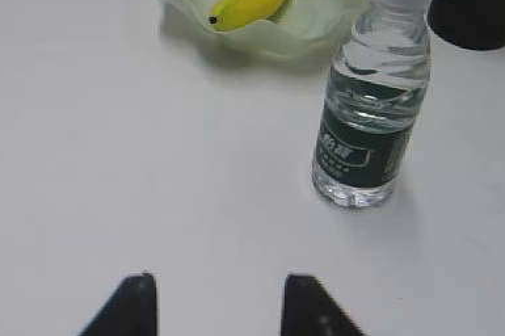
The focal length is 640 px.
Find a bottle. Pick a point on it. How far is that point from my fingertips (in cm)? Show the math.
Where the fingertips would meet: at (216, 316), depth ~ 12.0 cm
Bottle: at (373, 108), depth ~ 38.4 cm
Ahead = object depth - fingertip depth = 38.4 - 12.0 = 26.4 cm
Right of the fingertips ~ 9.8 cm
Down from the fingertips ~ -5.5 cm
Total distance = sqrt(ahead**2 + right**2 + down**2) = sqrt(26.4**2 + 9.8**2 + (-5.5)**2) = 28.7 cm
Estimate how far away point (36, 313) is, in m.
0.394
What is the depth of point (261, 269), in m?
0.416
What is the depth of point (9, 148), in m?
0.488
